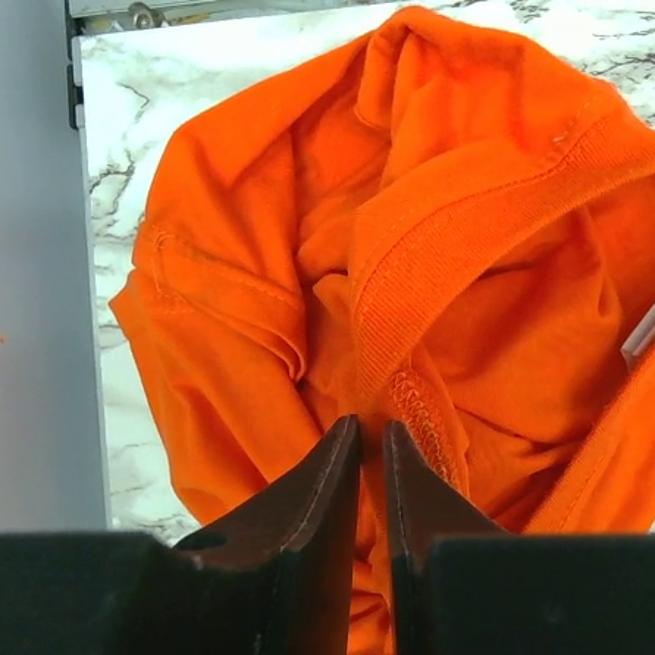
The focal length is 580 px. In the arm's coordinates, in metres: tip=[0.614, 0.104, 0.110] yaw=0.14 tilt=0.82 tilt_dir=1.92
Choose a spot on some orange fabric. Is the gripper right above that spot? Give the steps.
Orange fabric: pixel (425, 228)
Going straight down, the gripper lands at: (366, 431)
Error right in the picture ≈ 0.015 m
Error up in the picture ≈ 0.051 m
Picture right, in the arm's axes = (cos(yaw), sin(yaw)) = (cos(0.14), sin(0.14)) = (0.990, 0.140)
Picture up, in the arm's axes = (-sin(yaw), cos(yaw)) = (-0.140, 0.990)
Move = error right · picture right + error up · picture up = 0.015 · (0.990, 0.140) + 0.051 · (-0.140, 0.990) = (0.008, 0.053) m
Goal = tip + move = (0.614, 0.104) + (0.008, 0.053) = (0.622, 0.157) m
Distance to move = √(0.008² + 0.053²) = 0.054 m
Lined up (within 0.02 m)? 0.054 ≥ 0.02, so no
